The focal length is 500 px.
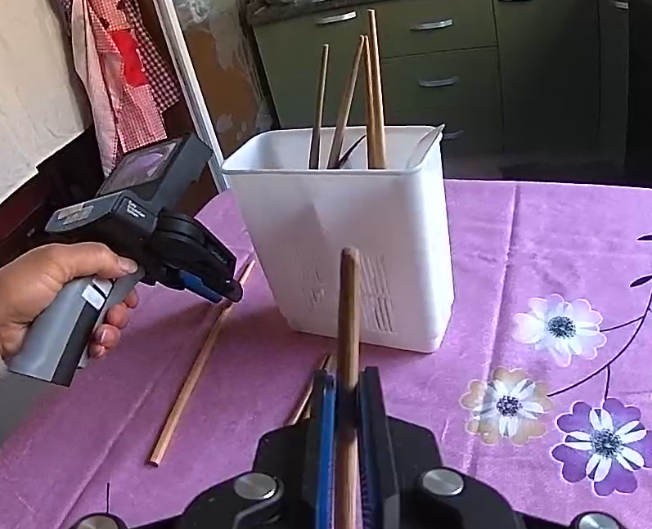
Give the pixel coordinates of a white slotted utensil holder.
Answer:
(349, 237)

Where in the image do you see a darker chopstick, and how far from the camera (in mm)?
(348, 316), 138 mm

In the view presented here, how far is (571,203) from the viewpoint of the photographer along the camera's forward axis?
480mm

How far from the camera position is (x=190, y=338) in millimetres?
453

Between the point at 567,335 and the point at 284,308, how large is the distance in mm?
227

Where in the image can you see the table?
(627, 299)

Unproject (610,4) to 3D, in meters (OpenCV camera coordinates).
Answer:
(0.950, -0.877, 1.330)

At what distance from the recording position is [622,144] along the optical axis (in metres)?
1.547

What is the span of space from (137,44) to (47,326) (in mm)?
1177

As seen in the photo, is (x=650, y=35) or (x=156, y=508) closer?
(x=156, y=508)

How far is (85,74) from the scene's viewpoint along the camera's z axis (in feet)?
3.952

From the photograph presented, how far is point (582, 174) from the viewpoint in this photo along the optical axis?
1746mm

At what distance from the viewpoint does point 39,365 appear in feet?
0.904

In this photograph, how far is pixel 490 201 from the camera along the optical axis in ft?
1.697

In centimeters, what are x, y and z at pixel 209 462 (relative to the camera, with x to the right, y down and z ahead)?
(-8.4, 14.2, 33.7)

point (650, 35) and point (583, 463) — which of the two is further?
point (650, 35)

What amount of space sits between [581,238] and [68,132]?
129.2 centimetres

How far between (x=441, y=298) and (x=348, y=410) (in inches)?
9.78

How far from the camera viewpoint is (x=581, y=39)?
5.058 ft

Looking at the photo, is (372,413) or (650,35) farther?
(650,35)
